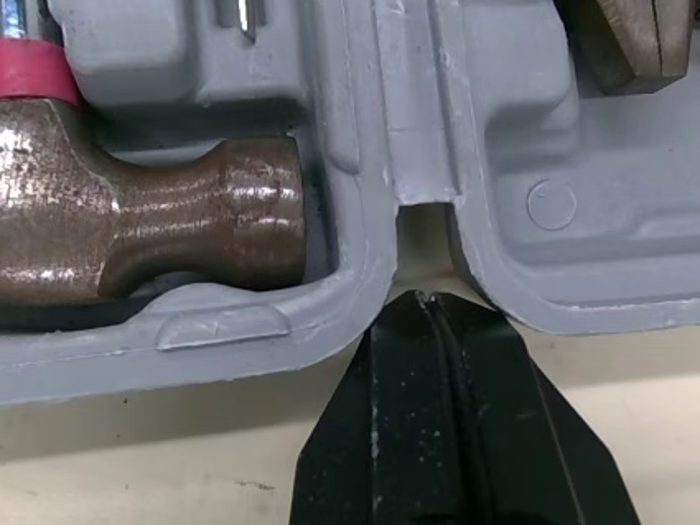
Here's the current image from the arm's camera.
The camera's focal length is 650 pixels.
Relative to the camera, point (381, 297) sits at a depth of 81 millimeters.
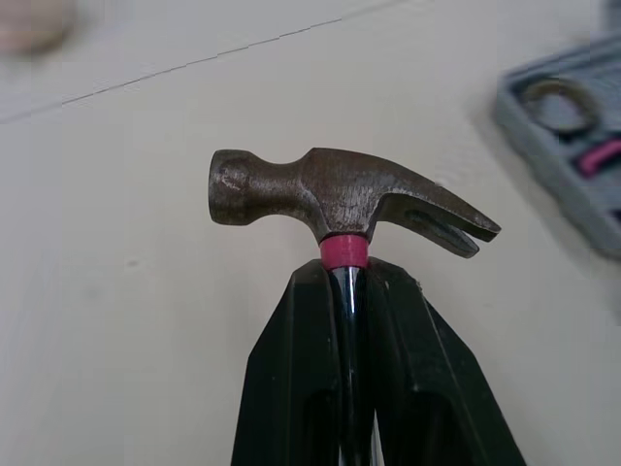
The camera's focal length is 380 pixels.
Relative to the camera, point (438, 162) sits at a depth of 221 millimeters.
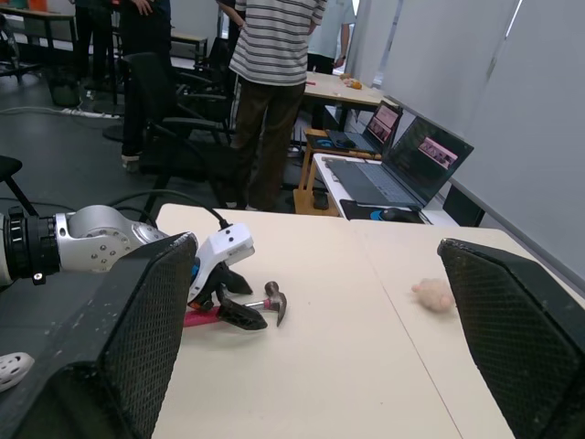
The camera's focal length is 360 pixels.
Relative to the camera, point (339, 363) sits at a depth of 441 millimeters.
